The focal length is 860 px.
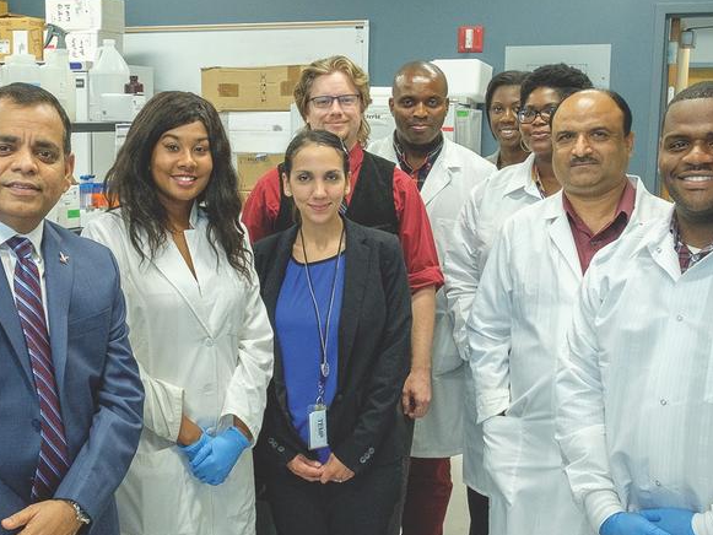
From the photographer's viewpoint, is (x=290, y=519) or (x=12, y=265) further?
(x=290, y=519)

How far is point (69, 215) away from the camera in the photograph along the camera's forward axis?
2883 mm

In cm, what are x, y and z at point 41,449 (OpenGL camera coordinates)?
(-52, -30, -139)

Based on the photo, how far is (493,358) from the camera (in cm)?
204

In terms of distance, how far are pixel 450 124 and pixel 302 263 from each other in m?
2.18

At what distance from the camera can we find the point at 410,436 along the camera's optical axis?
2242 mm

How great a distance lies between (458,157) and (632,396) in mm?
1320

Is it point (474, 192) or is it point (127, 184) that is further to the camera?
point (474, 192)

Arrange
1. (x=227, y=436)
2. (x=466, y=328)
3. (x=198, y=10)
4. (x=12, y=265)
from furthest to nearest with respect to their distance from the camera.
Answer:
(x=198, y=10), (x=466, y=328), (x=227, y=436), (x=12, y=265)

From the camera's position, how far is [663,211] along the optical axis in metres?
2.03

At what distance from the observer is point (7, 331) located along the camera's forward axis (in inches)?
52.9

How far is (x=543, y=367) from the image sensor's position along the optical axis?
1.95 metres

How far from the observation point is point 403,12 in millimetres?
5130

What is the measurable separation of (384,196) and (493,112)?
1.06m

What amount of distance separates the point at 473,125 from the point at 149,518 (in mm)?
3167

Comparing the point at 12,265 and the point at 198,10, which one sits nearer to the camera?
the point at 12,265

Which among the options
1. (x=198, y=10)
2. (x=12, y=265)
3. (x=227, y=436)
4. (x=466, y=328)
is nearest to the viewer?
(x=12, y=265)

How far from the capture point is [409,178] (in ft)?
7.71

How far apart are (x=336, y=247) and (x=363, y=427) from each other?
16.5 inches

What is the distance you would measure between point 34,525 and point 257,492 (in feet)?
2.50

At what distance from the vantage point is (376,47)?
5.20 meters

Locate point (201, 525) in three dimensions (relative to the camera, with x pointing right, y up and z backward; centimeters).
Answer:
(-32, -54, -179)

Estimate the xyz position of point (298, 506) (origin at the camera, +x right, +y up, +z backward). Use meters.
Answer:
(-0.13, -0.53, -1.93)
